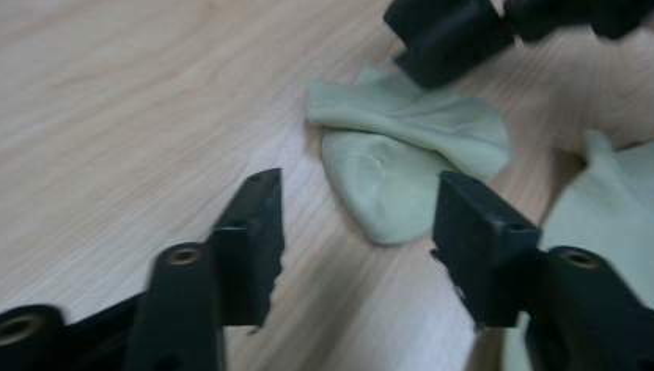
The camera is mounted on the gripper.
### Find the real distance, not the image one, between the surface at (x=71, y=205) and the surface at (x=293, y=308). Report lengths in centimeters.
9.7 cm

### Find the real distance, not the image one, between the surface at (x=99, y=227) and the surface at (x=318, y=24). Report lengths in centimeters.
16.0 cm

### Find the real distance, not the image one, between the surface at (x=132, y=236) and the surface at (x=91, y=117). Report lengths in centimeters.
6.5 cm

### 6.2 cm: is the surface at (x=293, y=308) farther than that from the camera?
Yes

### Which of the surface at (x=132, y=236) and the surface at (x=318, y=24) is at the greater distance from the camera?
The surface at (x=318, y=24)

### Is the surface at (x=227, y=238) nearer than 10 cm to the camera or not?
Yes

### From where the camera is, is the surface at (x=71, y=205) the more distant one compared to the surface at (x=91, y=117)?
No

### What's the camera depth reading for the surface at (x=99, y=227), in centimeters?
13.2 cm

